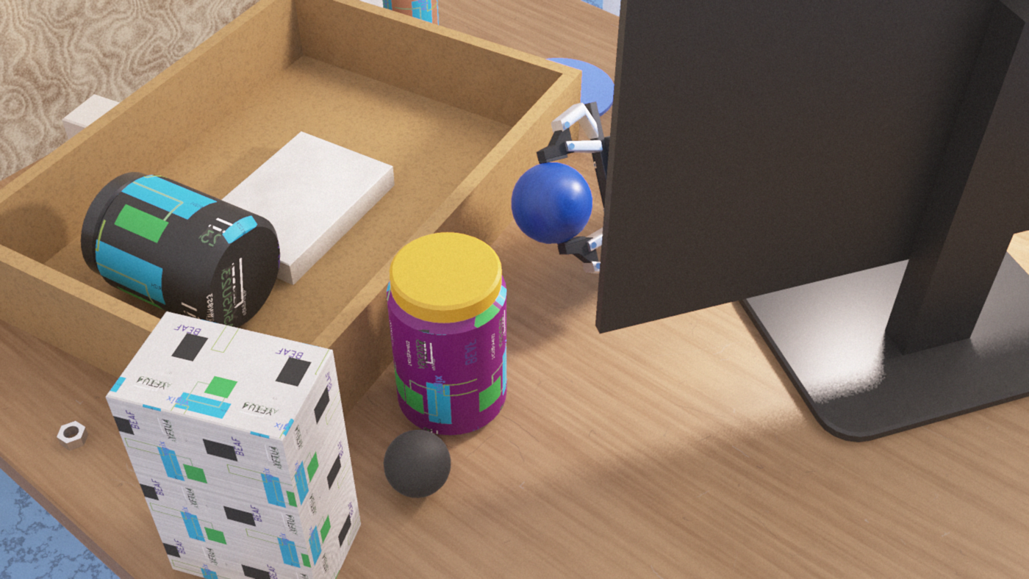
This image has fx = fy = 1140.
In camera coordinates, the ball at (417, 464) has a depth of 27.6 inches.
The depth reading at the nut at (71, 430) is 30.0 inches.
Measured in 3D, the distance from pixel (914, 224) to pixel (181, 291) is 19.4 inches.
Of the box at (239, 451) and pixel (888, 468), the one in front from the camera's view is the box at (239, 451).
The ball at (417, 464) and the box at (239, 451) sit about 6.0 inches from each other.
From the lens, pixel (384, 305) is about 30.3 inches away.
